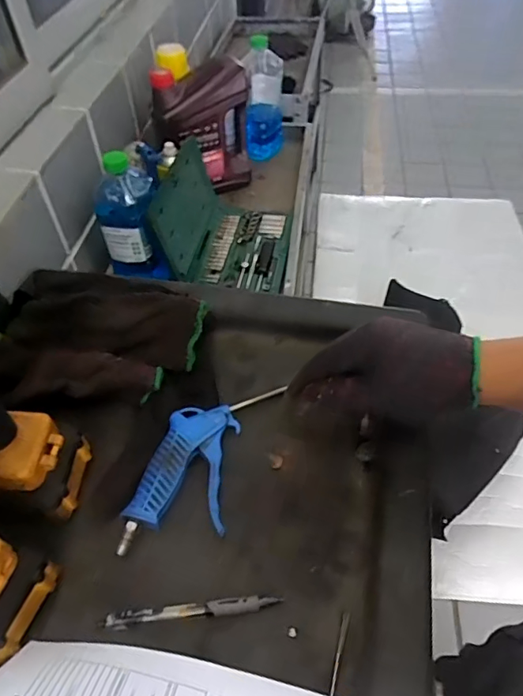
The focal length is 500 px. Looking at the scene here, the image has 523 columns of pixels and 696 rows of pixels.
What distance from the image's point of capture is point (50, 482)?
41.2cm

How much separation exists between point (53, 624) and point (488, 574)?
1.197m

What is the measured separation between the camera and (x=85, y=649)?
1.180ft

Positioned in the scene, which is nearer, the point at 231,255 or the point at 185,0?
the point at 231,255

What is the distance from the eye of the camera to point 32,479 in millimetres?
393

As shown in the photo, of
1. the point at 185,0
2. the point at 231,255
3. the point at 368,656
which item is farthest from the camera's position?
the point at 185,0

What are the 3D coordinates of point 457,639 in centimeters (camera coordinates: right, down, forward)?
(45.3, 67.4, 116.6)

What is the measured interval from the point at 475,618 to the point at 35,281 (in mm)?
1236

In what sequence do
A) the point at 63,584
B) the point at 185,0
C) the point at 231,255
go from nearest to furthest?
the point at 63,584 < the point at 231,255 < the point at 185,0

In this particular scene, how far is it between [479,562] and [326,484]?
41.59 inches

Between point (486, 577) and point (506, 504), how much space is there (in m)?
0.226

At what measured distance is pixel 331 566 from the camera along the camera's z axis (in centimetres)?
41.4

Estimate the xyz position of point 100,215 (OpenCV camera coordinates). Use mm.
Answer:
(-269, -223, 846)

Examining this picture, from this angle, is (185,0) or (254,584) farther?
(185,0)

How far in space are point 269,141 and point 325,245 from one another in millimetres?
889

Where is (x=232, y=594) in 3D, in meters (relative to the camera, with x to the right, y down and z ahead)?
(-0.023, 0.198, 0.404)

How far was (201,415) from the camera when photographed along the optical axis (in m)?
0.488

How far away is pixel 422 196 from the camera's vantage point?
2.358 m

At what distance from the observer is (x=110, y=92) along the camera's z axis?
1.023 meters

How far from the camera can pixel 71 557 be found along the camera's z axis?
1.375ft

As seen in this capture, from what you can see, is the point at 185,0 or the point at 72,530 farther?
the point at 185,0

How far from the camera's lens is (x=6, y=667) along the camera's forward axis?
35.1cm

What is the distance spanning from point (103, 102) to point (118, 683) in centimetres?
103.9
